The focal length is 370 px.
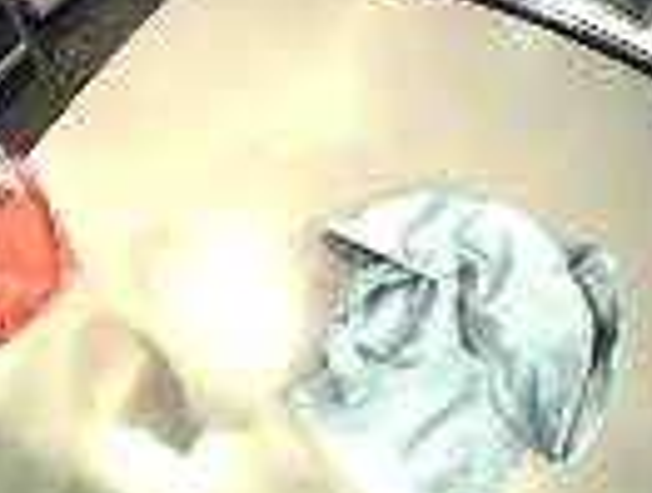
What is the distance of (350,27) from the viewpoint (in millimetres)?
502

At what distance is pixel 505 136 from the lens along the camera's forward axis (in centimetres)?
46.2

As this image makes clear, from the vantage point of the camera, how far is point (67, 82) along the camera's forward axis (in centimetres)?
112.1

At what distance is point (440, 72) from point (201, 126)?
1.114 feet

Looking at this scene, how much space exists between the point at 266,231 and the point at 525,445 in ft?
1.056

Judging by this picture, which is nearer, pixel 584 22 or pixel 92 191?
pixel 92 191

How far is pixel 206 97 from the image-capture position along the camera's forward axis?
0.418m

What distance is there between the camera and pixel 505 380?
337 millimetres

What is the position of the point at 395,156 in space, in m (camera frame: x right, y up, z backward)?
(0.082, 0.099, -0.424)

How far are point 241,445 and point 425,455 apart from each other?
0.492 ft

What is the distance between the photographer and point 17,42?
114.1 centimetres

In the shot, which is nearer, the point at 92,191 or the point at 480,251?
the point at 480,251

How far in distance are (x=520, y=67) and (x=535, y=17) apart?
1390mm

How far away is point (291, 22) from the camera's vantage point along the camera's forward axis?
1.605ft

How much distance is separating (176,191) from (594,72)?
0.715 m

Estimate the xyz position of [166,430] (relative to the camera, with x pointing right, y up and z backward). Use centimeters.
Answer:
(-12.4, -15.9, -28.8)

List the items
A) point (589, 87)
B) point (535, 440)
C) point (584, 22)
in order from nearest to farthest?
point (535, 440), point (589, 87), point (584, 22)

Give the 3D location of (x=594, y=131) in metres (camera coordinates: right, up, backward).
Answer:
(0.418, 0.147, -0.496)

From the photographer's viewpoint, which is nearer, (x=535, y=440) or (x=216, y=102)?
(x=535, y=440)

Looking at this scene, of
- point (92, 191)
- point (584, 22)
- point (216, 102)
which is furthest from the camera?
point (584, 22)

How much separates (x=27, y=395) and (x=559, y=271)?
514mm

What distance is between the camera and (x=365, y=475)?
0.298 m

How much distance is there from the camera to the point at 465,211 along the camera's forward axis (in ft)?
1.100
